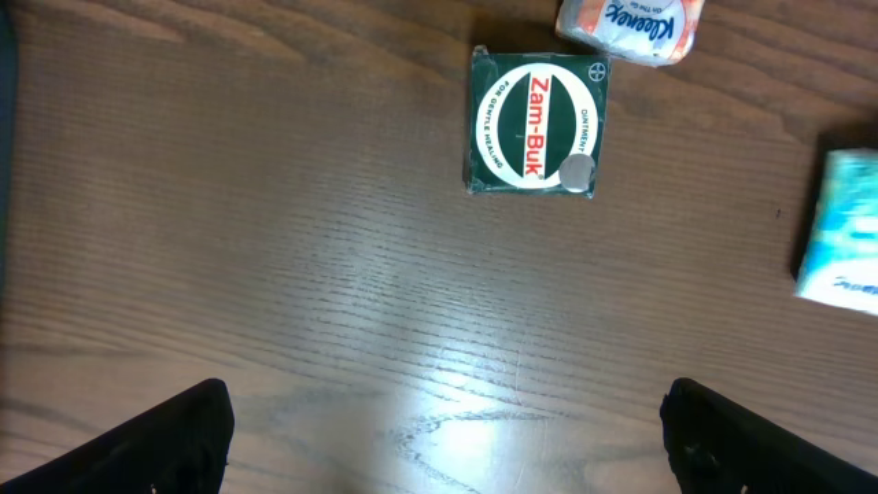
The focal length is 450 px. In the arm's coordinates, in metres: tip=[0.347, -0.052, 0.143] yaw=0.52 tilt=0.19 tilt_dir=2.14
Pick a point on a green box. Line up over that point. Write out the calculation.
Green box: pixel (534, 124)
Where the gripper would land: (443, 237)
Offset right in the picture ≈ 0.040 m
Offset up in the picture ≈ 0.060 m
Picture right, in the arm's axes = (cos(yaw), sin(yaw)) = (cos(0.52), sin(0.52)) = (0.868, 0.497)
Picture up, in the arm's axes = (-sin(yaw), cos(yaw)) = (-0.497, 0.868)
Move = offset right * picture right + offset up * picture up = 0.040 * (0.868, 0.497) + 0.060 * (-0.497, 0.868) = (0.005, 0.072) m
Target = tip + move = (0.347, -0.052) + (0.005, 0.072) = (0.352, 0.020) m
Distance to move = sqrt(0.005^2 + 0.072^2) = 0.072 m
Lined up already (within 0.02 m)? 0.072 >= 0.02, so no
